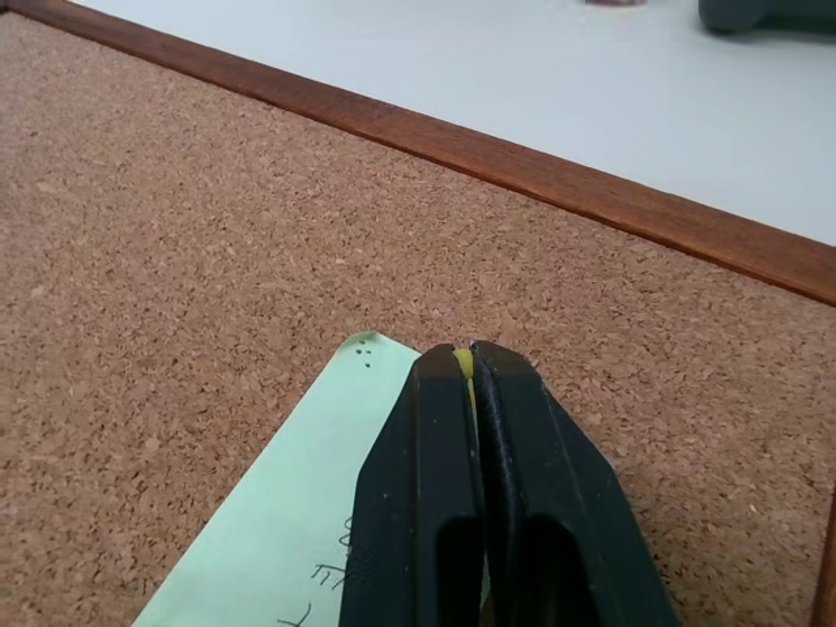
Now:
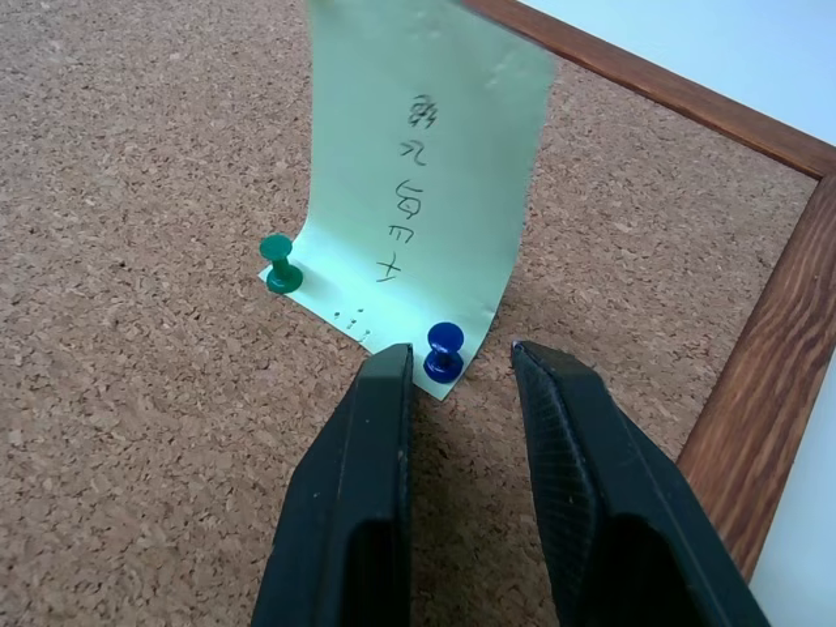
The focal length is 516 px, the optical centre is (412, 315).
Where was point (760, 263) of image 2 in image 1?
[811, 486]
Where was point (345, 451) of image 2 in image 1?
on the gripper
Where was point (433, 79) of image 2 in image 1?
moved
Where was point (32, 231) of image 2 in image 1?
out of view
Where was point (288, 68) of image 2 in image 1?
[166, 278]
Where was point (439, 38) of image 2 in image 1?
moved
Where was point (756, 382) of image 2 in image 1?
out of view
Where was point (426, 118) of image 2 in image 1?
moved
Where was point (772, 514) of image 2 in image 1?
out of view
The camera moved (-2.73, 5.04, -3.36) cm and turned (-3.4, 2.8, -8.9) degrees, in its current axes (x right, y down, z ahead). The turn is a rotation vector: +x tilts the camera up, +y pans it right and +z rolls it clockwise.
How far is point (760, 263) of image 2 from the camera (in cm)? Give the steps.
In image 1: (811, 486)
Lens distortion: small
Corrected for the turn = (811, 486) rotated by (3.4, -2.8, 8.9) degrees = (738, 502)
Shift in y = 502 - 263 = 239 px
Pixels from centre = 502 - 315 = 187 px
Depth = (focal length * move down - pixels from centre * move ahead) / shift = (516 * 5.04 - 187 * (-3.36)) / 239 = (2600.64 - (-628.32)) / 239 = 3228.96 / 239 = 13.5 cm
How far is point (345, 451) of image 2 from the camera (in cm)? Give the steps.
In image 1: it moves with the camera, so can't triangulate
Depth by eye ≈ 6.9 cm
